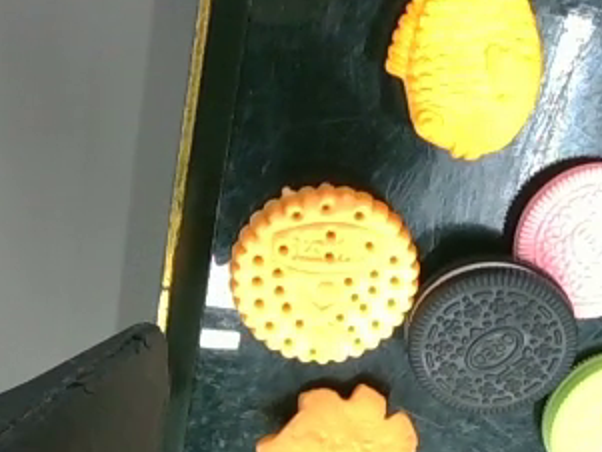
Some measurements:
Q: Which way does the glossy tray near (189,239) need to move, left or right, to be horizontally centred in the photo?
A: right
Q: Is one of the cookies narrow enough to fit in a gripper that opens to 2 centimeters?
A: no
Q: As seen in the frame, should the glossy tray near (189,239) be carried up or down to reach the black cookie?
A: down
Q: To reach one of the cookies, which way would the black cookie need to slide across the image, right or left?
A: left
